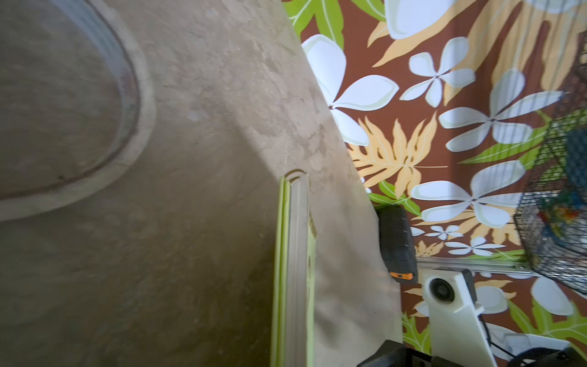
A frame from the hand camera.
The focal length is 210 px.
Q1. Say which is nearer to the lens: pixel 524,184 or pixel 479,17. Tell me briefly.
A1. Should be pixel 479,17.

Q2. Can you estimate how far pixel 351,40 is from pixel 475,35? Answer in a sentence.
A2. I'd say 6.4in.

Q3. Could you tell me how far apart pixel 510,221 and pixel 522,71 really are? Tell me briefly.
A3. Best guess: 16.2in.

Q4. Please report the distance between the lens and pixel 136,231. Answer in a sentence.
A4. Pixel 136,231 sits about 3.4in away.

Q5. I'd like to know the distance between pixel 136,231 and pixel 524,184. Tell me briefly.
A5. About 26.1in.

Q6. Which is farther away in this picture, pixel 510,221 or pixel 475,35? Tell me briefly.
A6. Farther: pixel 510,221

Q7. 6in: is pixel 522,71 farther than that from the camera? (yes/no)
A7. Yes

